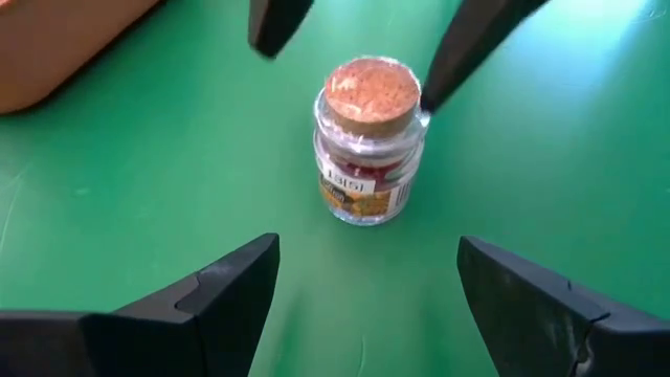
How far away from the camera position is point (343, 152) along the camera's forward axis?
10.3 centimetres

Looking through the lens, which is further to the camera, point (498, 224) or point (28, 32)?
point (28, 32)

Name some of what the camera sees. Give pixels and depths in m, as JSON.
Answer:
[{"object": "jar", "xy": [371, 141], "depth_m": 0.101}]

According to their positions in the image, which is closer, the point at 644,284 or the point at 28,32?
the point at 644,284

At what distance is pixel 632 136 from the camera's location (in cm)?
16.7

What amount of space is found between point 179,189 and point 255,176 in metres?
0.035

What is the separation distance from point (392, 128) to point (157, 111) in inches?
5.64

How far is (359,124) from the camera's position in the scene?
0.318 ft

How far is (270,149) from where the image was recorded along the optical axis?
0.167 metres

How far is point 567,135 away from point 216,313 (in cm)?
18.1

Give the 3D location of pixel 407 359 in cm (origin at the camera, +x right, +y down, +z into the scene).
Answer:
(2.4, 5.9, 11.8)

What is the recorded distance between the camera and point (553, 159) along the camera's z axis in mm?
161

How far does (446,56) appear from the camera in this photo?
0.266ft

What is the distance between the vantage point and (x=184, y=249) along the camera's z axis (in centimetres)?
14.1

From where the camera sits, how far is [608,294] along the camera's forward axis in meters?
0.128

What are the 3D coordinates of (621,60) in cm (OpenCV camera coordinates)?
(16.7, -7.8, 19.7)

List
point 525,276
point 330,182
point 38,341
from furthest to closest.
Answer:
point 330,182 > point 525,276 > point 38,341

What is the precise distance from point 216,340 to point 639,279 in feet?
0.510
